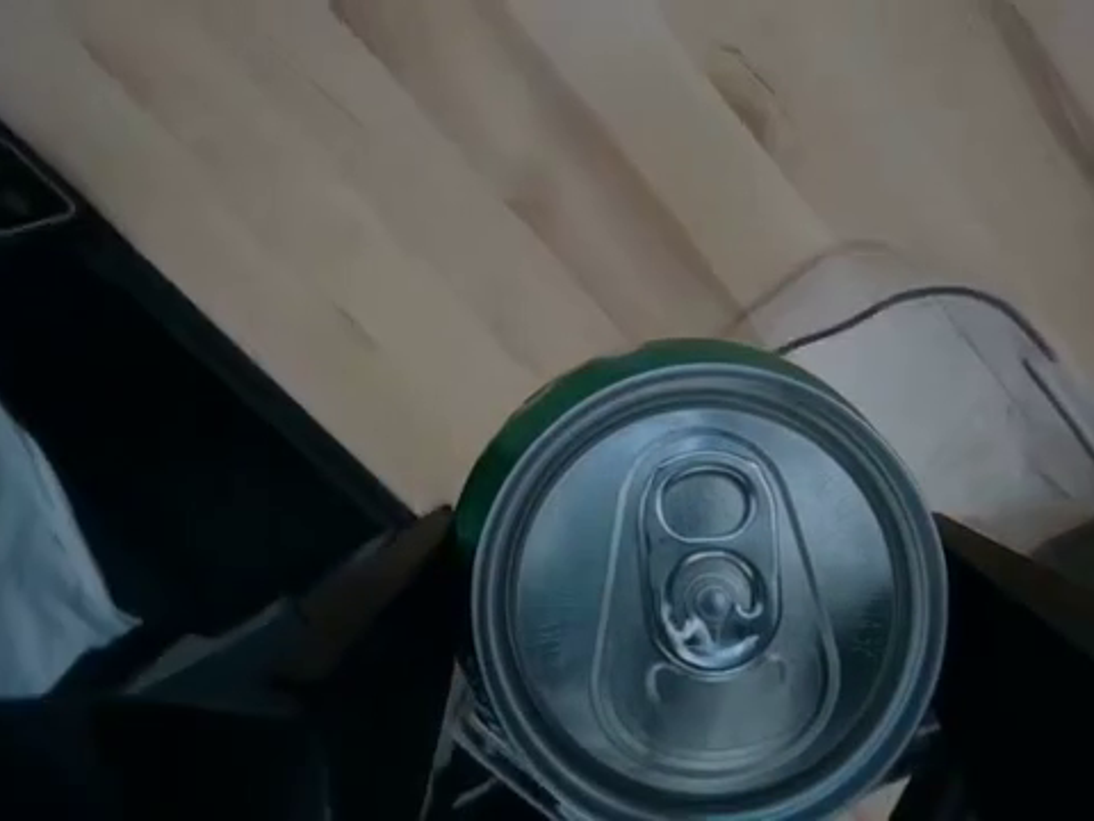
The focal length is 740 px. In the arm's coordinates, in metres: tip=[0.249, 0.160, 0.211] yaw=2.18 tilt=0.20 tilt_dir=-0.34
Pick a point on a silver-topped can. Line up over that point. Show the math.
Silver-topped can: at (696, 532)
Where the gripper would land: (676, 541)
Error right in the picture ≈ 0.003 m
Error up in the picture ≈ 0.011 m
Picture right, in the arm's axes = (cos(yaw), sin(yaw)) = (cos(2.18), sin(2.18)) = (-0.572, 0.820)
Picture up, in the arm's axes = (-sin(yaw), cos(yaw)) = (-0.820, -0.572)
Move = error right × picture right + error up × picture up = 0.003 × (-0.572, 0.820) + 0.011 × (-0.820, -0.572) = (-0.011, -0.004) m
Target = tip + move = (0.249, 0.160) + (-0.011, -0.004) = (0.238, 0.156) m
Distance to move = √((-0.011)² + (-0.004)²) = 0.012 m
Lined up already (within 0.02 m)? 0.012 < 0.02, so yes
